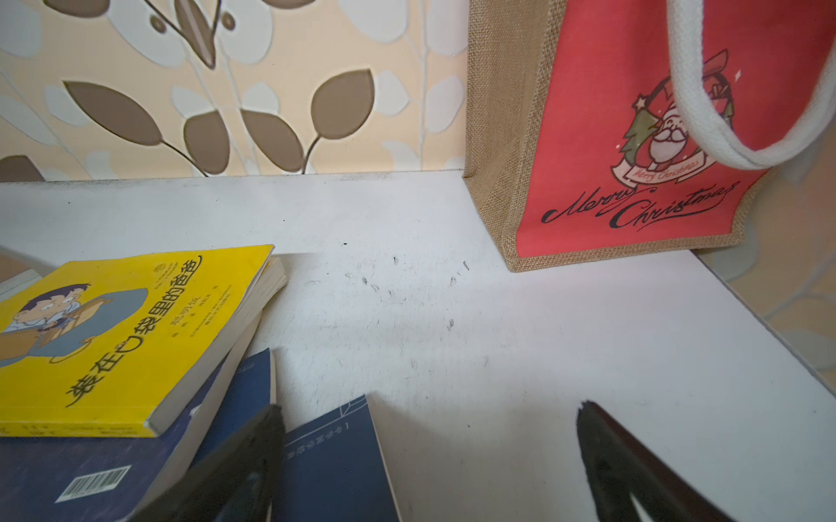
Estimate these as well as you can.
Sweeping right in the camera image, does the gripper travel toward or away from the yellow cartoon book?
away from
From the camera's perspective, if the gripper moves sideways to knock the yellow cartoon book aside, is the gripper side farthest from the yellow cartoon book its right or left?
right
